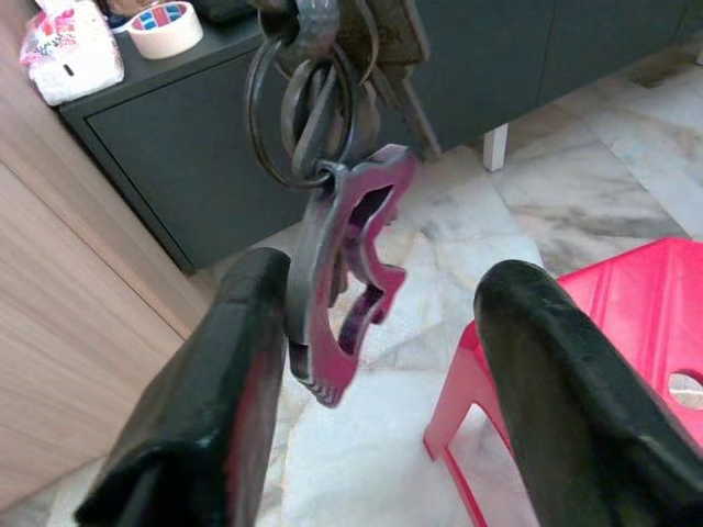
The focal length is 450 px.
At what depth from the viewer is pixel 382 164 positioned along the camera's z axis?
104 millimetres

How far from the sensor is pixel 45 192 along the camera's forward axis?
0.433m

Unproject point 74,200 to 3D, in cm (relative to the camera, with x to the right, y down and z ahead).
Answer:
(-30.1, -6.4, 47.3)

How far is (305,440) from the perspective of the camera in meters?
0.816

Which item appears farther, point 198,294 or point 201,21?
point 198,294

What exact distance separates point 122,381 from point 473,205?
0.844 meters

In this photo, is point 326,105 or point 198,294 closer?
point 326,105

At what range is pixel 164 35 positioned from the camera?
574 millimetres

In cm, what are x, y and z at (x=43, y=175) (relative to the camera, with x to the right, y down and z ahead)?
(-30.4, -8.3, 43.0)

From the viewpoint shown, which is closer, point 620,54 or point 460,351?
point 460,351

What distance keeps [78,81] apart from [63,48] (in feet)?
0.120

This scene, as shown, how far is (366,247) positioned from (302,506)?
772mm

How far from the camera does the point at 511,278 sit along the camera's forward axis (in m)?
0.090

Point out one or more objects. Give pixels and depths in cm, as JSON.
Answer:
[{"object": "keys", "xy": [333, 168], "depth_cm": 9.2}]

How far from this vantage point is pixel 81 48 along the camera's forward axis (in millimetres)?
525

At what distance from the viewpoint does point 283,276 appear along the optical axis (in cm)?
8.6

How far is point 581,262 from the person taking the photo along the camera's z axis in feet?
3.132

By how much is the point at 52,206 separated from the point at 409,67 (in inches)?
18.21
